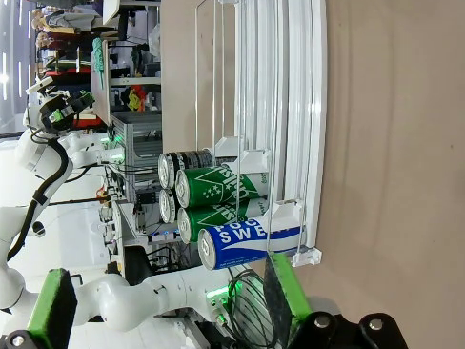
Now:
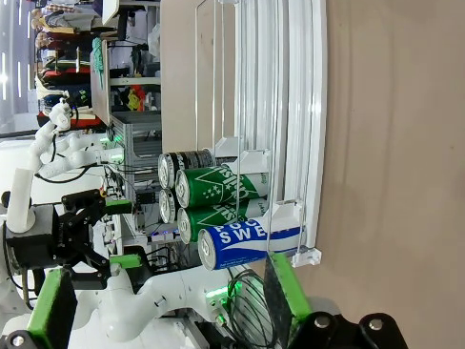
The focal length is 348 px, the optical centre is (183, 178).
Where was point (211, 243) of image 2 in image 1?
[211, 243]
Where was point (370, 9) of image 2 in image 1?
[369, 8]
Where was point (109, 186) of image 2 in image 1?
[109, 186]
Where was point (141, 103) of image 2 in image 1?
[142, 103]
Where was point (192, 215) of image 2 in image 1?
[192, 214]
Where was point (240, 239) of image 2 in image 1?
[240, 239]
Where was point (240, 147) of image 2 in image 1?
[240, 147]
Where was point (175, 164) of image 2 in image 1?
[175, 164]
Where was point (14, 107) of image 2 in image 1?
[15, 107]
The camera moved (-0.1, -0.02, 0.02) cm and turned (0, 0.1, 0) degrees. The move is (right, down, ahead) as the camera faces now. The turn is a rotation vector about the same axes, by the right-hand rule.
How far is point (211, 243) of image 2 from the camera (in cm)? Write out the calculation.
Same point in image 1: (211, 243)
Lens distortion: small
With the camera's turn undone = (211, 243) rotated by (0, -0.1, 0) degrees = (210, 243)
Shift in x = 210 − 211 = -1 px, too small to triangulate
Depth ≈ 39.6 cm
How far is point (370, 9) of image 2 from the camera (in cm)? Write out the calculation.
Same point in image 1: (369, 8)
Lens distortion: too large to triangulate
Depth ≈ 29.0 cm
